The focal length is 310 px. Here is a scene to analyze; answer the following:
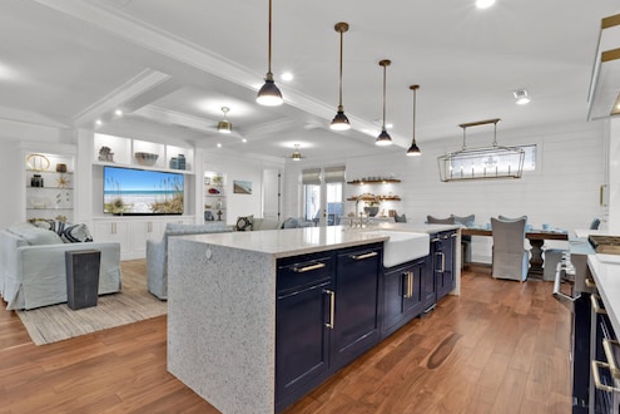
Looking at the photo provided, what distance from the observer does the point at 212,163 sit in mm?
8700

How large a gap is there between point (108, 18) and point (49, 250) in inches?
102

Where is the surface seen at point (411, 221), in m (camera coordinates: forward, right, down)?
(7.64, 2.54, 0.36)

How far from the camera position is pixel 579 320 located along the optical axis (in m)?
1.54

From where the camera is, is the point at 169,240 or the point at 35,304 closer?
the point at 169,240

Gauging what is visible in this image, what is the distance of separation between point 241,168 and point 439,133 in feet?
18.2

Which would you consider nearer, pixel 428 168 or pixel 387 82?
pixel 387 82

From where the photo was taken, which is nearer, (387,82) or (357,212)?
(387,82)

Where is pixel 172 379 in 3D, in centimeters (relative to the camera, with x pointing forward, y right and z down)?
(221, -95, 120)

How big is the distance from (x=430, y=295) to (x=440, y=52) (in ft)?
8.45

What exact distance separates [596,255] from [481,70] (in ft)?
9.04

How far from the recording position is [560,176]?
5637 millimetres

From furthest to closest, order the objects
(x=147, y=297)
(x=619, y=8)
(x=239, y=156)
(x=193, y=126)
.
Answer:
(x=239, y=156), (x=193, y=126), (x=147, y=297), (x=619, y=8)

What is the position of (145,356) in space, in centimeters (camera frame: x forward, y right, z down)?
(253, -128, 118)

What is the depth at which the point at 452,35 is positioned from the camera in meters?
2.88

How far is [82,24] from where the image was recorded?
2585mm

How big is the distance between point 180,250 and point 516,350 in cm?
279

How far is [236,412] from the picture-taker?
1.76m

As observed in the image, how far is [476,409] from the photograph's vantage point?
183 centimetres

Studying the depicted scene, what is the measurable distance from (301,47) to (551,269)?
4.89 metres

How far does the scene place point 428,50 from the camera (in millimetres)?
3169

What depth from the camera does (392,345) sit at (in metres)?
2.67

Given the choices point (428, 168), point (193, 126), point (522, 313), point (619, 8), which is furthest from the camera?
point (428, 168)
